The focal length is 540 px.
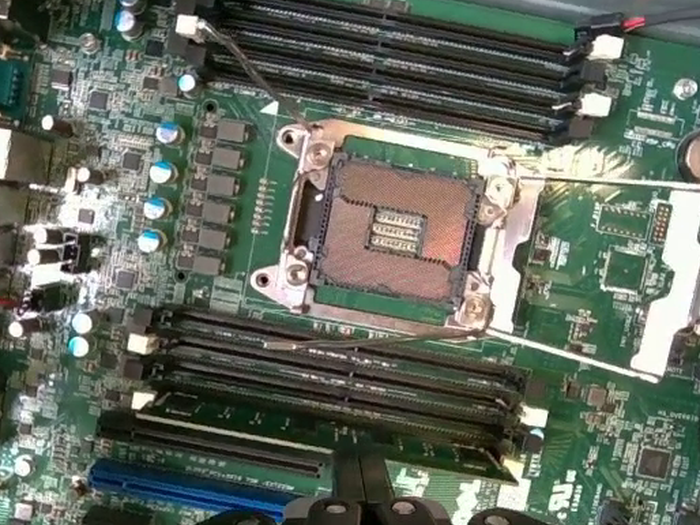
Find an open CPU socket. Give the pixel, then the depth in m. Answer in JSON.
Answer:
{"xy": [392, 225], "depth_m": 0.211}

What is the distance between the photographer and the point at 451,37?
0.20 metres

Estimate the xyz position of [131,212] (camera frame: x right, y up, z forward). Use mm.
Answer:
(-86, 20, 205)

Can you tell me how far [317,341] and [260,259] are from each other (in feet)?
0.13

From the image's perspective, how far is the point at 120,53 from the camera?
0.20m

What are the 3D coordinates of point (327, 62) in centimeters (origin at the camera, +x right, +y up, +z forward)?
(-0.9, 7.6, 20.3)

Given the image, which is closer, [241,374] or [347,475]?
[347,475]

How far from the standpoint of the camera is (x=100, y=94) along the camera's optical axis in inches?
7.94

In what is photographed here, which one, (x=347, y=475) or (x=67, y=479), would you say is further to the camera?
(x=67, y=479)

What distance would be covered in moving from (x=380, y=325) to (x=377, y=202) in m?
0.05

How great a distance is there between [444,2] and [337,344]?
137 mm

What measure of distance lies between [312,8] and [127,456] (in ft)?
0.62

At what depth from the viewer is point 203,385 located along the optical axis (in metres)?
0.21

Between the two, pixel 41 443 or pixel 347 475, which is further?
pixel 41 443

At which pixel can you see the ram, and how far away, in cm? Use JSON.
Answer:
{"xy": [443, 447], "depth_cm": 20.8}

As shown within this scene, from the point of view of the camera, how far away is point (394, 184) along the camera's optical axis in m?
0.21

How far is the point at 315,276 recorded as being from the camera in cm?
20.7

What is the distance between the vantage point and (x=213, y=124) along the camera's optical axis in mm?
205

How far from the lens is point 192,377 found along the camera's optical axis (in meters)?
0.21
